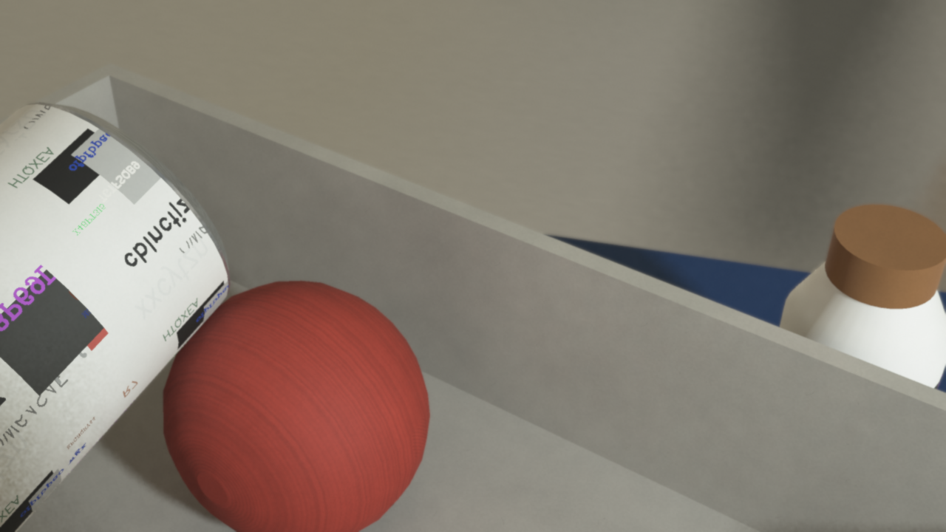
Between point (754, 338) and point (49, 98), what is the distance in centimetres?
25.4

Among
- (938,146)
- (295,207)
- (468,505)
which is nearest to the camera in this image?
(468,505)

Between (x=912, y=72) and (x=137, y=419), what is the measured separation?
1790 millimetres

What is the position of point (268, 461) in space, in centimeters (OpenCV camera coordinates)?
(-5.3, 5.0, 31.3)

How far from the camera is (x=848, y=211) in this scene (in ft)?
1.09

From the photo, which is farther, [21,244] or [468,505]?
[468,505]

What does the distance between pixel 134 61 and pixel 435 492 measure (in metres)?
1.69

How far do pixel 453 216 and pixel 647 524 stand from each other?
0.363ft

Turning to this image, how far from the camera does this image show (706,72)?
1.94m

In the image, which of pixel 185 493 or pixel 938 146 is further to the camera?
pixel 938 146

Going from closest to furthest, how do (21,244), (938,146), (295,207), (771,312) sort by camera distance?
(21,244), (295,207), (771,312), (938,146)

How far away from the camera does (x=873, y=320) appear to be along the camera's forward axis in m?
0.32

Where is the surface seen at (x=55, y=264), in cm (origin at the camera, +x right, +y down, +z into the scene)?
(-9.7, 0.0, 28.2)

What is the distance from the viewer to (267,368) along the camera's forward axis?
315 mm

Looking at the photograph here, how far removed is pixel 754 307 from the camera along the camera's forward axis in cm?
45.7

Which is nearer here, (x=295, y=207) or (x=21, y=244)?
(x=21, y=244)

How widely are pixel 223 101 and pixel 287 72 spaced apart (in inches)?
4.95

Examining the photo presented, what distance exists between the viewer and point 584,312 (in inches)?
14.21

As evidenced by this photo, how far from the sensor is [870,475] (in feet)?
1.09

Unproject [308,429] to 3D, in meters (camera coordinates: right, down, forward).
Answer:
(-0.042, 0.042, 0.312)

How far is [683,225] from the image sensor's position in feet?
5.26

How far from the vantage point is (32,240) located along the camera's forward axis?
0.28m

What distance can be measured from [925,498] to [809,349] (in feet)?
0.17
